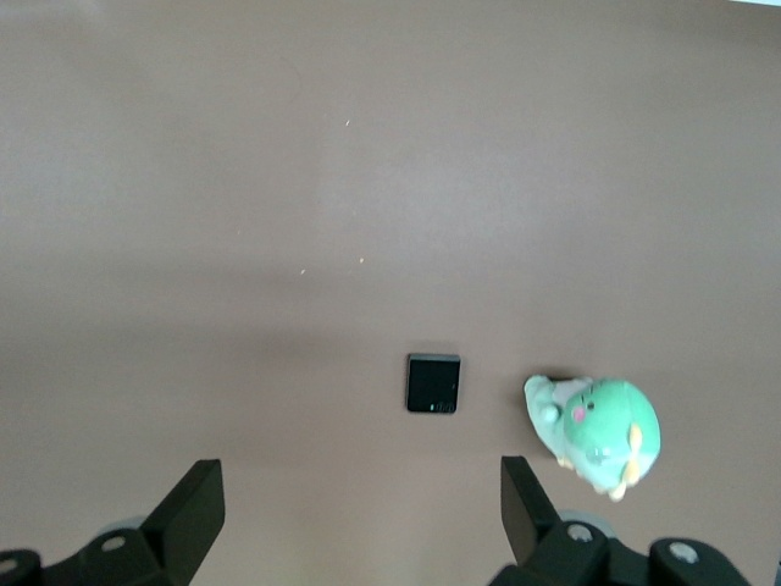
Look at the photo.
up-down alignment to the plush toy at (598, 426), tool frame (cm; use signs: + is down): 12.7
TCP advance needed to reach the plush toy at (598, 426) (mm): 342
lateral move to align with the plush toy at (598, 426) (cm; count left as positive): -24.1
